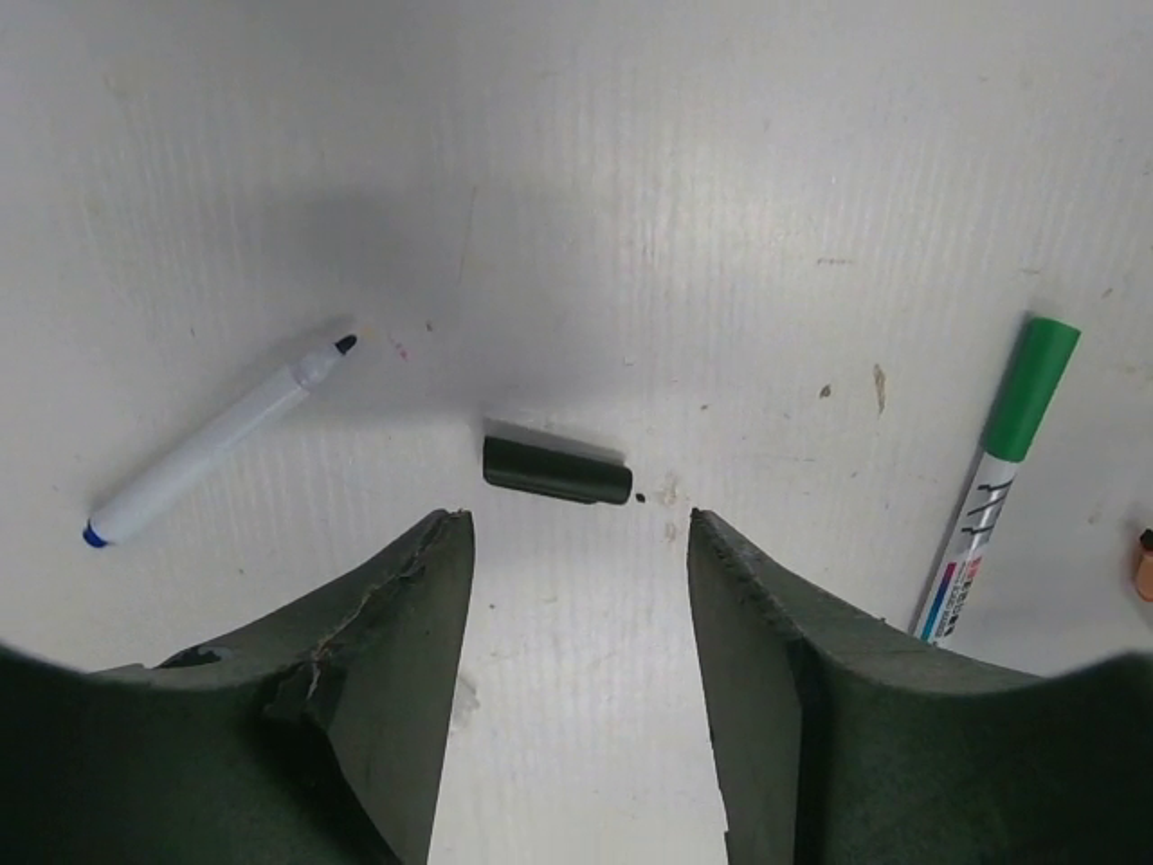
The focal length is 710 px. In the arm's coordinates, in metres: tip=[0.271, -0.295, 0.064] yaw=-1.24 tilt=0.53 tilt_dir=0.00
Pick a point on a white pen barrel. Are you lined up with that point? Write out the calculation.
White pen barrel: at (173, 476)
Where the gripper would land: (549, 448)
Error right in the image ≈ -0.096 m
Error up in the image ≈ -0.002 m
Image right, in the arm's axes = (cos(yaw), sin(yaw)) = (cos(-1.24), sin(-1.24)) = (0.325, -0.946)
Image up, in the arm's axes = (-sin(yaw), cos(yaw)) = (0.946, 0.325)
Move = error right * image right + error up * image up = -0.096 * (0.325, -0.946) + (-0.002) * (0.946, 0.325) = (-0.033, 0.090) m
Goal = tip + move = (0.271, -0.295) + (-0.033, 0.090) = (0.238, -0.205) m
Length of the move = sqrt((-0.033)^2 + 0.090^2) = 0.096 m
Lined up (within 0.02 m)? 0.096 >= 0.02, so no
